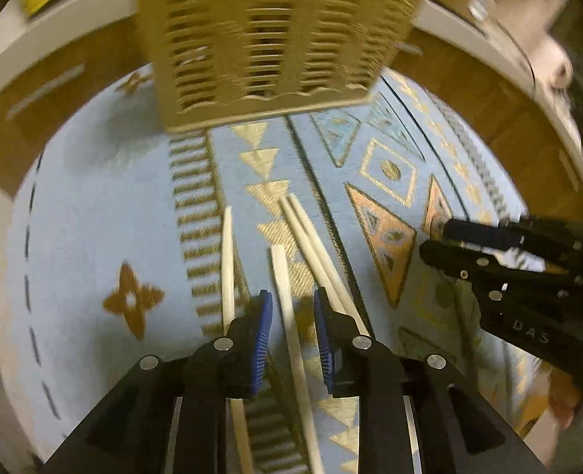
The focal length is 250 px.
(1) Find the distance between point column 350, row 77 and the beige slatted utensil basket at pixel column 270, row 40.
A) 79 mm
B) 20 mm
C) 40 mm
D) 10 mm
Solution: A) 79 mm
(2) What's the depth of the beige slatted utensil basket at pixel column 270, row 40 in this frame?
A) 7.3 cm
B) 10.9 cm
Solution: B) 10.9 cm
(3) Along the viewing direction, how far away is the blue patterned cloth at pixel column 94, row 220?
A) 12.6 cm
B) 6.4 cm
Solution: A) 12.6 cm
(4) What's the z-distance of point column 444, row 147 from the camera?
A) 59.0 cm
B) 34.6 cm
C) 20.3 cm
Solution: C) 20.3 cm
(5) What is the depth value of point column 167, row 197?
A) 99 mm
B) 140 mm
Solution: B) 140 mm
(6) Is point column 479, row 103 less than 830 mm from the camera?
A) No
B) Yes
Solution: B) Yes
